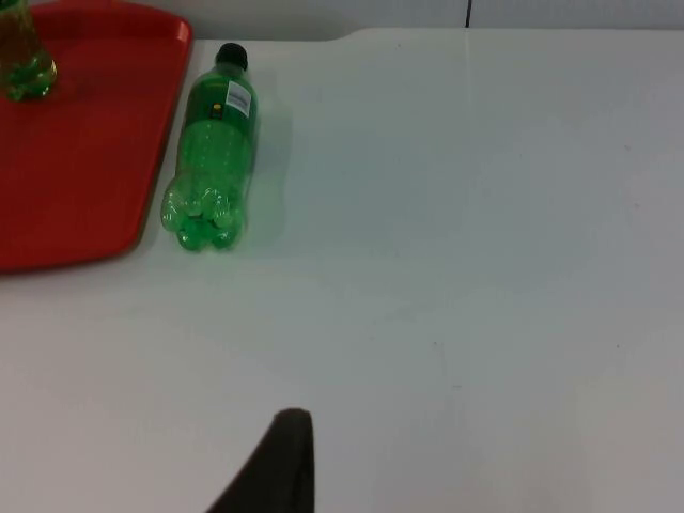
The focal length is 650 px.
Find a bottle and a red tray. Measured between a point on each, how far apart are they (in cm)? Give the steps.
Bottle: at (203, 207), depth ~ 48.7 cm
Red tray: at (81, 150), depth ~ 59.5 cm
Gap across the image ~ 14.7 cm
Depth gap = 59.5 - 48.7 = 10.8 cm
Distance = sqrt(gap across the image**2 + depth gap**2) = sqrt(14.7**2 + 10.8**2) = 18.2 cm
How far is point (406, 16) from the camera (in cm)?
70.7
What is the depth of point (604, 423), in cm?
40.8
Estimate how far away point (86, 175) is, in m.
0.572
